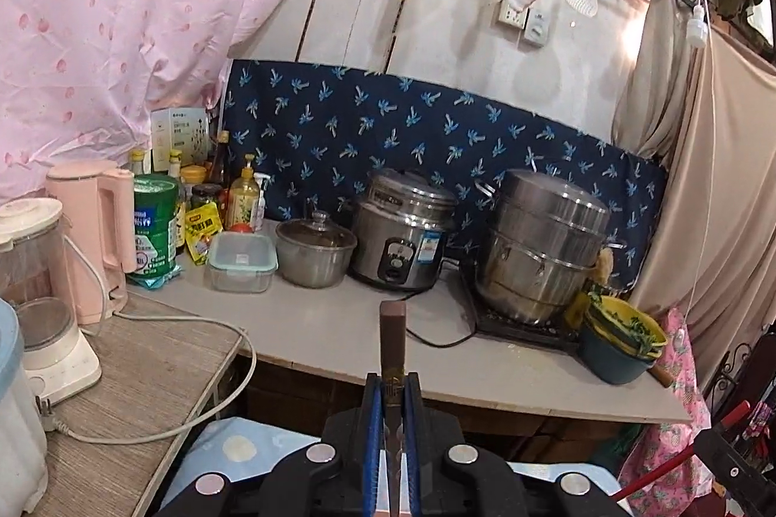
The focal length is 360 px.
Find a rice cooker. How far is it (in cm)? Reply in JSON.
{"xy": [403, 231], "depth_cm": 79.1}
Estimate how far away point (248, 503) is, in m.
0.064
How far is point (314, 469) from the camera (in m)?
0.072
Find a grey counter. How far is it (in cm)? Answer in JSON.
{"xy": [333, 331], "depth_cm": 66.8}
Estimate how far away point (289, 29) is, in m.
0.901
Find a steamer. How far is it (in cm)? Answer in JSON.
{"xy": [545, 248], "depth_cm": 70.7}
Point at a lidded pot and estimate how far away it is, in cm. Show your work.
Position in the image: (315, 251)
Opposite edges: (276, 250), (353, 250)
Apparent size = 353 - 276 = 77 px
Real size: about 17.2 cm
Depth = focal length * real size / apparent size = 360 * 17.2 / 77 = 80.4 cm
